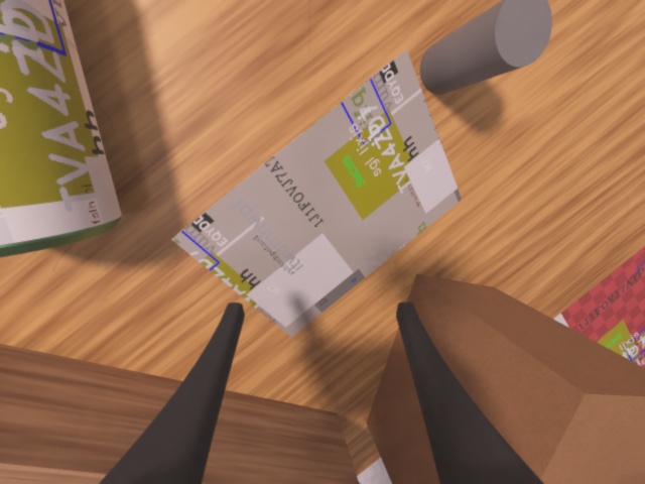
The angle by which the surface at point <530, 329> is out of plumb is 0 degrees.
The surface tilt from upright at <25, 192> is 50 degrees.
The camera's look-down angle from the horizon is 70 degrees.
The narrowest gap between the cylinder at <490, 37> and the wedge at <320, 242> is 13mm.
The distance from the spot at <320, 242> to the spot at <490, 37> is 126mm.
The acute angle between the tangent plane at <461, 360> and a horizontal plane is 90 degrees.
